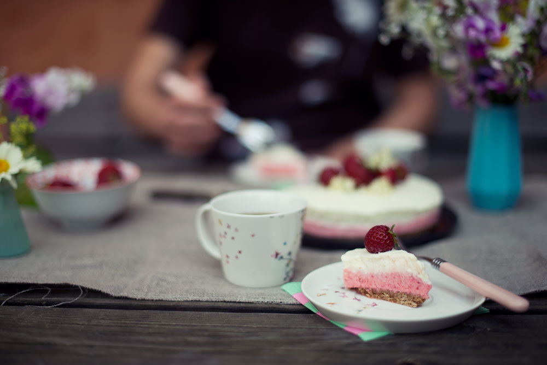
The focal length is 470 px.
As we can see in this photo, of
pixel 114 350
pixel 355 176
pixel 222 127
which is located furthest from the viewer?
pixel 222 127

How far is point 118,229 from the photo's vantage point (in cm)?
106

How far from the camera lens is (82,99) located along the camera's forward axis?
2.92m

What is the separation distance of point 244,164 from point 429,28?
759mm

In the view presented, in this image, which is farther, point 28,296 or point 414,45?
point 414,45

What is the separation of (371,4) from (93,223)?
4.50ft

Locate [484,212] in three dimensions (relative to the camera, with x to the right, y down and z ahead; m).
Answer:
(0.50, 0.07, 1.12)

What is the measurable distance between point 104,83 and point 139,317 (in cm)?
253

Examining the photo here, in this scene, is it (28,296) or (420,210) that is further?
(420,210)

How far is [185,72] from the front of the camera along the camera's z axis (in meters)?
2.90

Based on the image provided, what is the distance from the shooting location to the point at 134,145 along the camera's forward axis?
3.07 m

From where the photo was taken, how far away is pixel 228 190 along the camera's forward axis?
46.9 inches

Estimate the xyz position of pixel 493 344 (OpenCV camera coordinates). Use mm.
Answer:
(267, 197, 575)

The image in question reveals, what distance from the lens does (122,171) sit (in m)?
1.12

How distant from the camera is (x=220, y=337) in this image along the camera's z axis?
1.98 feet

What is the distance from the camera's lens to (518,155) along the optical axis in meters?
1.09

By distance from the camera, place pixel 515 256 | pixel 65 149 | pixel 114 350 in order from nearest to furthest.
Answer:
pixel 114 350 → pixel 515 256 → pixel 65 149

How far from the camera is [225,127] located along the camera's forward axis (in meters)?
1.65

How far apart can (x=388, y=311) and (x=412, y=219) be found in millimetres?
346

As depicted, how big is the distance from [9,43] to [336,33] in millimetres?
2140

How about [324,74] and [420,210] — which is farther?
[324,74]

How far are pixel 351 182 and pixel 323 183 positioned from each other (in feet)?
0.23

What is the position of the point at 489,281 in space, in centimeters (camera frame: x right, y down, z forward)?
(34, 16, 75)
